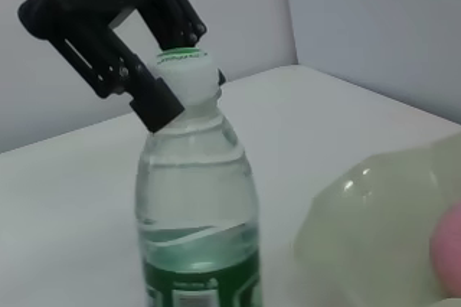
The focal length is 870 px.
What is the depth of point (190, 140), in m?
0.426
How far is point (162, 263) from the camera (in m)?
0.438
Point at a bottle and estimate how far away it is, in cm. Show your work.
Pixel: (198, 271)
Opposite edges: (138, 229), (259, 224)
Span in pixels = sqrt((259 - 138)^2 + (229 - 224)^2) = 121 px
Physical span: about 6.2 cm
Distance from the camera = focal length * physical span / span in pixels = 870 * 6.2 / 121 = 44.6 cm
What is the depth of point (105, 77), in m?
0.394
